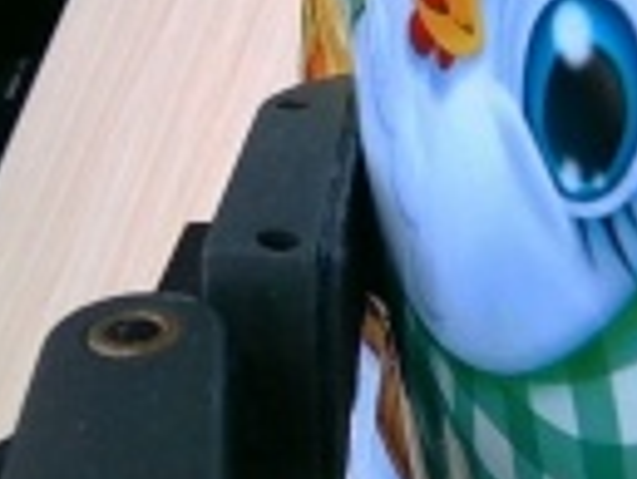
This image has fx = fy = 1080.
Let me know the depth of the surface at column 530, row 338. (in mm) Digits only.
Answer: 61
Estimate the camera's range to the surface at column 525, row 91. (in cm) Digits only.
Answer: 5.7
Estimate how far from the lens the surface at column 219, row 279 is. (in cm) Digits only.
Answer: 6.7
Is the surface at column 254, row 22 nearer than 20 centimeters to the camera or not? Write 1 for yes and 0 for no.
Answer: 0
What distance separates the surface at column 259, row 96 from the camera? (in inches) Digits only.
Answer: 13.8
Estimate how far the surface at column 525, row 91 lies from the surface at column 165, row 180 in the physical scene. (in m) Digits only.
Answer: 0.336
